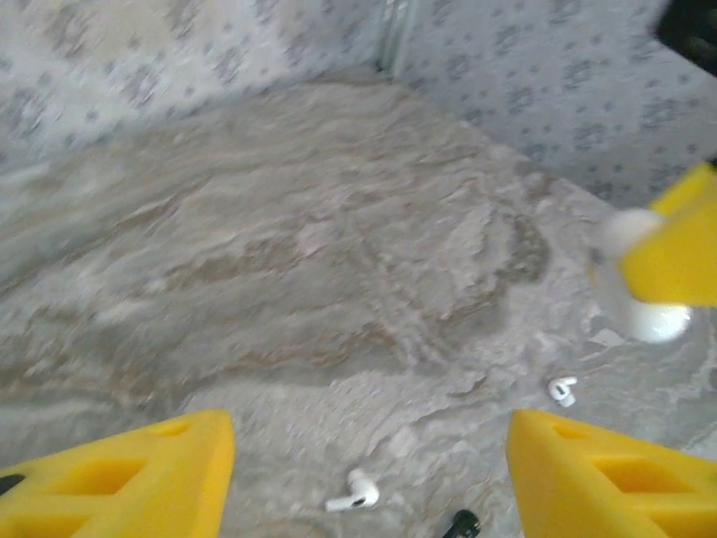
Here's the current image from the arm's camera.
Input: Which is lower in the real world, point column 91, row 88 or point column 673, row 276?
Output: It's point column 91, row 88.
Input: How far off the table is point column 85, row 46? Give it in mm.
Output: Its height is 84 mm.
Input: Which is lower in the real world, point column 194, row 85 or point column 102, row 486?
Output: It's point column 194, row 85.
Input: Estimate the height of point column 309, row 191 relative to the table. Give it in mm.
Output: It's 0 mm up.
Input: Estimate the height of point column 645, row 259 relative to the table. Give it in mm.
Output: Its height is 220 mm.
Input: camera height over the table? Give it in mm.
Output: It's 295 mm up.
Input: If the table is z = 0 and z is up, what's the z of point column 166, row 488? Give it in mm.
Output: Its height is 223 mm.
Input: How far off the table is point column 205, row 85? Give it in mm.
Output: It's 17 mm up.
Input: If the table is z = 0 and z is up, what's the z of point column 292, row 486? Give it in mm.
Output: Its height is 0 mm.
